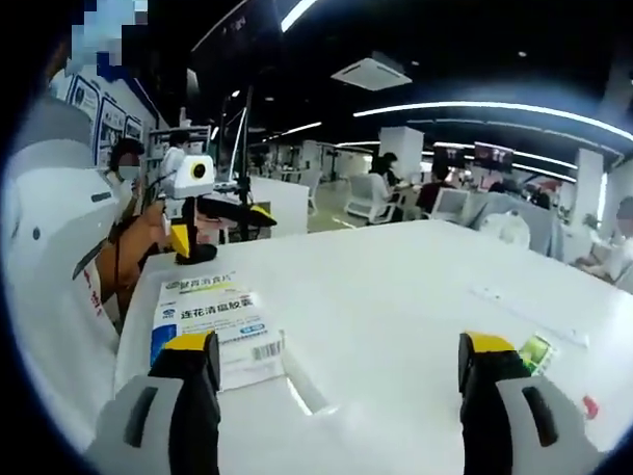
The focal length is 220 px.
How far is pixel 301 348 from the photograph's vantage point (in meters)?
0.239

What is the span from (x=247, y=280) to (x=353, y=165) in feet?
16.224

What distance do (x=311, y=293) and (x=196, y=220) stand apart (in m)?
0.230

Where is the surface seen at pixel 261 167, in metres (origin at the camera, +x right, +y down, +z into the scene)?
(-1.314, -1.627, 4.913)

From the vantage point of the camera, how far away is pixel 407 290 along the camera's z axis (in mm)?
369

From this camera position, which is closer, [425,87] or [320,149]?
[425,87]

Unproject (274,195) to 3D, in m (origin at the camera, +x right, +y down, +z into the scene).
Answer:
(-0.388, -0.384, 2.003)

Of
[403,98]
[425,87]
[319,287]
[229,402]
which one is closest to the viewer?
[229,402]

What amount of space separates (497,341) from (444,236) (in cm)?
74.9

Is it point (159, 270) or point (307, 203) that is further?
point (307, 203)

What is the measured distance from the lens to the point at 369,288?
37.8 centimetres

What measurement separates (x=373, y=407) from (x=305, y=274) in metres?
0.288

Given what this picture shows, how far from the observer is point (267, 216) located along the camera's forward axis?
33.8 centimetres

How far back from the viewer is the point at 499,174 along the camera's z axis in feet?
7.303

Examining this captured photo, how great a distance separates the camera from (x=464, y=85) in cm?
231.7

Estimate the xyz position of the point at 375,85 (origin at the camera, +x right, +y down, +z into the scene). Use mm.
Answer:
(925, -2542, 2954)

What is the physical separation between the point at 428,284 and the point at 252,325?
1.125ft

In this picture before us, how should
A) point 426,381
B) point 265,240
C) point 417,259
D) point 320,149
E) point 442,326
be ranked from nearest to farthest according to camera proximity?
point 426,381, point 442,326, point 417,259, point 265,240, point 320,149

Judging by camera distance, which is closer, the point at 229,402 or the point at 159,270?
the point at 229,402

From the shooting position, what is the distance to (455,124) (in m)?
3.800

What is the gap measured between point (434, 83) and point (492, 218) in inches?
126.96

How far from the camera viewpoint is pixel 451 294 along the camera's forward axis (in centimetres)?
34.4

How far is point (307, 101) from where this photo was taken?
169.50 inches
